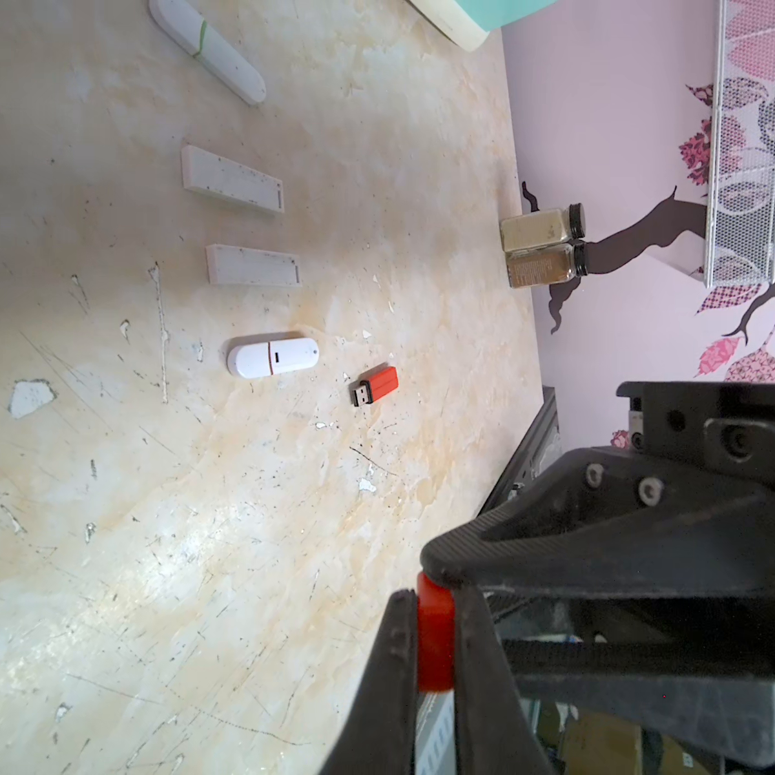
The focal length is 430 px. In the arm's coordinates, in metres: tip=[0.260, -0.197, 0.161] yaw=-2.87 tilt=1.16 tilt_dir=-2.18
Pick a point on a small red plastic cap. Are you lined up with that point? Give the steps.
Small red plastic cap: at (434, 611)
Going straight down, the gripper lands at: (92, 543)
Offset right in the image ≈ -0.008 m (measured parallel to the ground, though from here the point appears right of the landing spot)
Offset up in the image ≈ 0.004 m
Image right, in the arm's axes = (cos(yaw), sin(yaw)) = (cos(-2.87), sin(-2.87)) = (-0.963, -0.268)
Image up, in the arm's axes = (-sin(yaw), cos(yaw)) = (0.268, -0.963)
Move = offset right · image right + offset up · image up = -0.008 · (-0.963, -0.268) + 0.004 · (0.268, -0.963) = (0.009, -0.002) m
Goal = tip + move = (0.260, -0.197) + (0.009, -0.002) = (0.269, -0.199) m
Length of the move = √(0.009² + (-0.002)²) = 0.009 m
Lined up (within 0.02 m)? 0.009 < 0.02, so yes
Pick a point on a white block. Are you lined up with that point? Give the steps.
White block: at (219, 179)
Going straight down, the gripper lands at: (92, 543)
Offset right in the image ≈ 0.034 m
Offset up in the image ≈ 0.157 m
Image right, in the arm's axes = (cos(yaw), sin(yaw)) = (cos(-2.87), sin(-2.87)) = (-0.963, -0.268)
Image up, in the arm's axes = (-sin(yaw), cos(yaw)) = (0.268, -0.963)
Move = offset right · image right + offset up · image up = 0.034 · (-0.963, -0.268) + 0.157 · (0.268, -0.963) = (0.009, -0.160) m
Goal = tip + move = (0.260, -0.197) + (0.009, -0.160) = (0.269, -0.357) m
Length of the move = √(0.009² + (-0.160)²) = 0.160 m
Lined up (within 0.02 m)? 0.160 ≥ 0.02, so no
